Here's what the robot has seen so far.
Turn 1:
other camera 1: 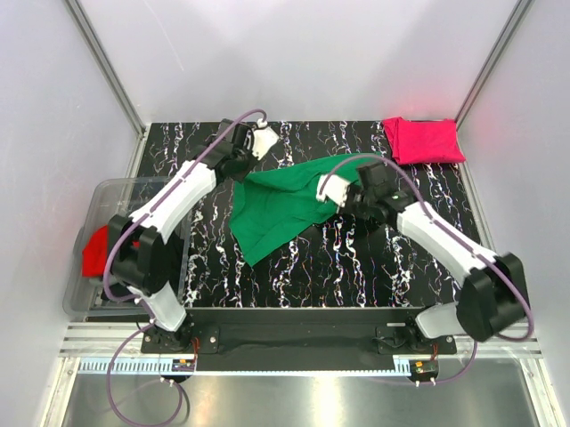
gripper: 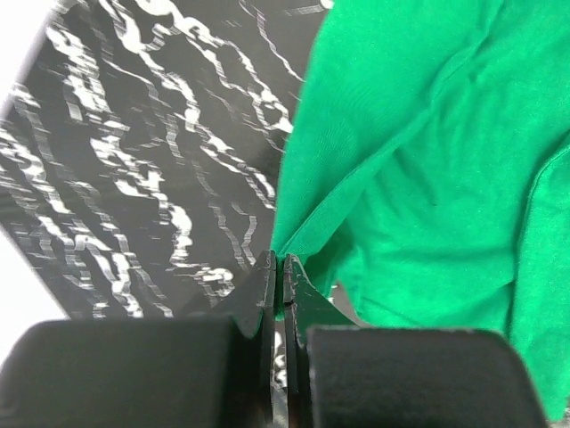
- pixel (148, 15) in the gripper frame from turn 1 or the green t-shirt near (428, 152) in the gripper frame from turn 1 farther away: pixel (148, 15) in the gripper frame from turn 1
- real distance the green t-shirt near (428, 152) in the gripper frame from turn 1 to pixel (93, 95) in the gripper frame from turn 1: 0.347 metres
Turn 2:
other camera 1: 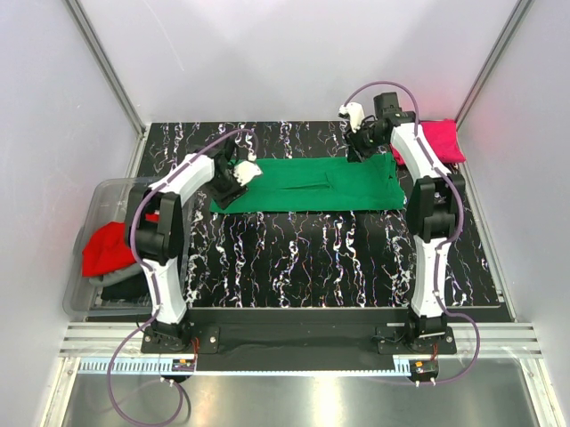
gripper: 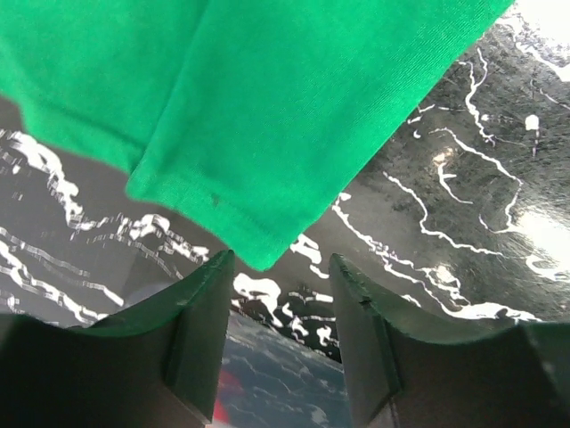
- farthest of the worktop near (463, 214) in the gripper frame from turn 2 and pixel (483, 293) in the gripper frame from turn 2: pixel (483, 293) in the gripper frame from turn 2
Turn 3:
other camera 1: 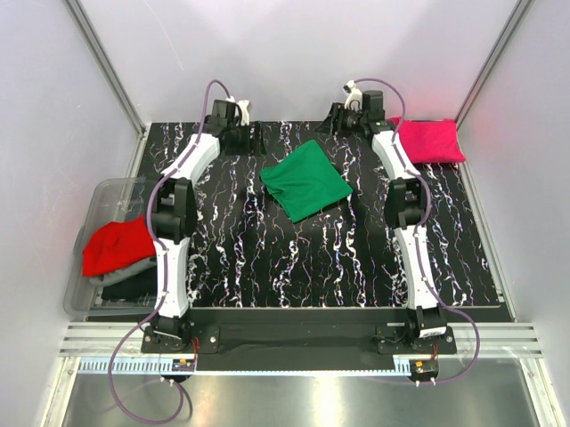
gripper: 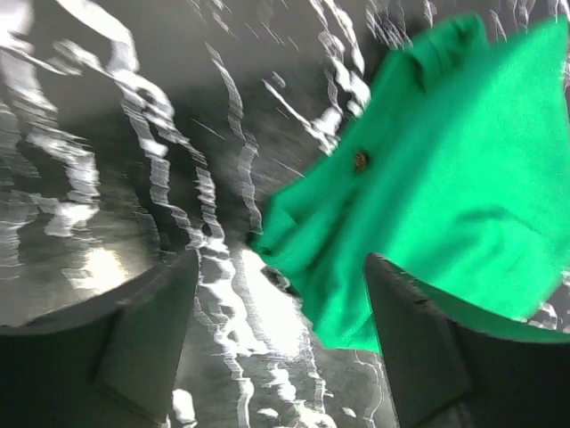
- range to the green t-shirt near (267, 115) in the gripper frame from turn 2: 0.155 metres
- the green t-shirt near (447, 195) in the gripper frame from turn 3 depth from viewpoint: 0.241 metres
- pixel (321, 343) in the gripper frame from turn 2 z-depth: 0.260 metres
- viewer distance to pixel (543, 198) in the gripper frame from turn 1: 0.242 metres
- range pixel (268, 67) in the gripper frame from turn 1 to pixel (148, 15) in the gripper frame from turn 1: 0.138 metres
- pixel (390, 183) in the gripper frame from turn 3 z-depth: 0.219 metres
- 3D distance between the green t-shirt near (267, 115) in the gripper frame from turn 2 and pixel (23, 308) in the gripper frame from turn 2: 0.290 metres
